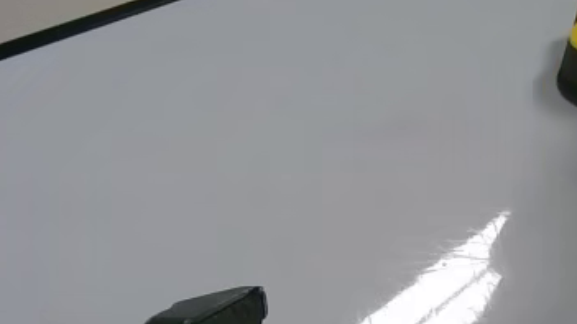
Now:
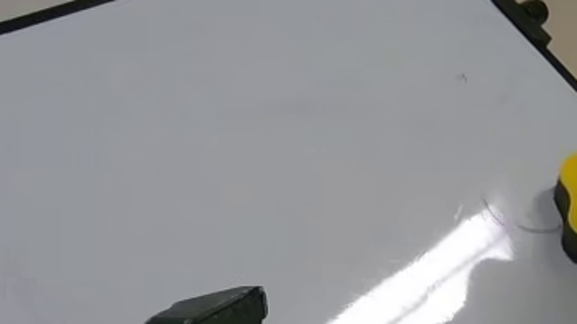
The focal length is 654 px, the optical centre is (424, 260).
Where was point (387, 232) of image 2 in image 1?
[512, 277]
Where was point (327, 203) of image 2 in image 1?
[440, 243]
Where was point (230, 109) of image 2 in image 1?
[316, 131]
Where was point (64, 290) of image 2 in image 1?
out of view
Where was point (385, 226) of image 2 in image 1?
[509, 269]
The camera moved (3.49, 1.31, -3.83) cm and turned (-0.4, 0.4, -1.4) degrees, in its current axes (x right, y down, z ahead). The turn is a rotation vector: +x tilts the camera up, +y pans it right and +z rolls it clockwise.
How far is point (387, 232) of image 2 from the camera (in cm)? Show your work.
In image 1: (512, 277)
Lens distortion: small
With the camera's turn undone = (512, 277) rotated by (0.4, -0.4, 1.4) degrees = (507, 275)
Parallax in x = 507 - 387 = 120 px
Pixels from centre = 507 - 424 = 83 px
Depth = (focal length * move right - pixels from centre * move ahead) / parallax = (654 * 3.49 - 83 * (-3.83)) / 120 = (2282.46 - (-317.89)) / 120 = 2600.35 / 120 = 21.7 cm
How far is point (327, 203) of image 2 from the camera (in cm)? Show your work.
In image 1: (440, 243)
Lens distortion: small
With the camera's turn undone = (440, 243) rotated by (0.4, -0.4, 1.4) degrees = (436, 239)
Parallax in x = 436 - 327 = 109 px
Pixels from centre = 436 - 424 = 12 px
Depth = (focal length * move right - pixels from centre * move ahead) / parallax = (654 * 3.49 - 12 * (-3.83)) / 109 = (2282.46 - (-45.96)) / 109 = 2328.42 / 109 = 21.4 cm
